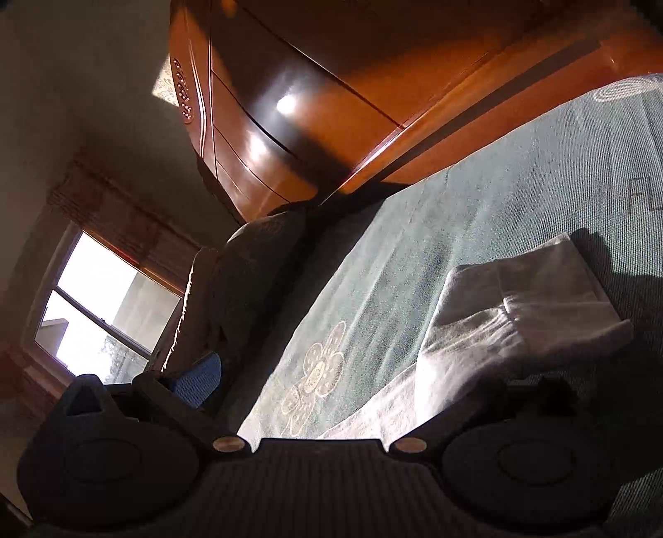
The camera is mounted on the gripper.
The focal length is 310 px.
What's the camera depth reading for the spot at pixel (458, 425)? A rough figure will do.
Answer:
64 millimetres
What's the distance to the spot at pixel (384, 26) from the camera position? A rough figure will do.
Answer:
225 millimetres
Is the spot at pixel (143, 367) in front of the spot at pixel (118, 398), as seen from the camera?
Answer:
Nope
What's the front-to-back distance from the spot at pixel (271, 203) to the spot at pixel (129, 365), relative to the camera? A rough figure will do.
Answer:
1401 millimetres
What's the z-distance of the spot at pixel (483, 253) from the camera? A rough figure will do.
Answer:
189 millimetres
